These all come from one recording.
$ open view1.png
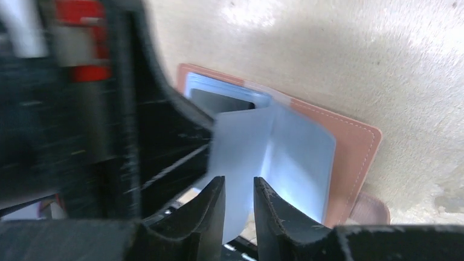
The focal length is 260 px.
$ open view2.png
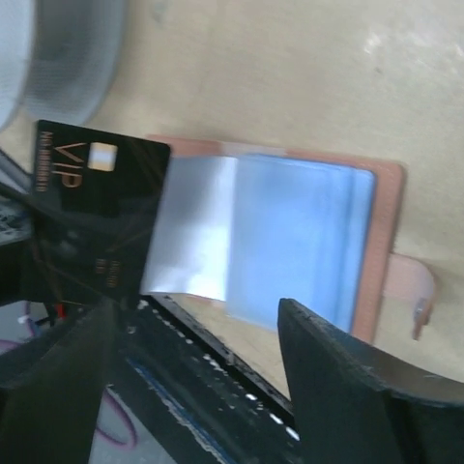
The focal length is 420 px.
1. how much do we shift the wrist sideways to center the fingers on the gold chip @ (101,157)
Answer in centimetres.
For the gold chip @ (101,157): 3.9 centimetres to the left.
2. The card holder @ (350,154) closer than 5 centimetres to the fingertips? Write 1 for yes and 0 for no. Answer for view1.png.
0
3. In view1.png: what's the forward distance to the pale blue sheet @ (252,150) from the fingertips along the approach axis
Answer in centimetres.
3.6 centimetres in the pointing direction.
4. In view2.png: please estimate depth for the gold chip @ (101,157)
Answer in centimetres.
Around 17.3 centimetres.
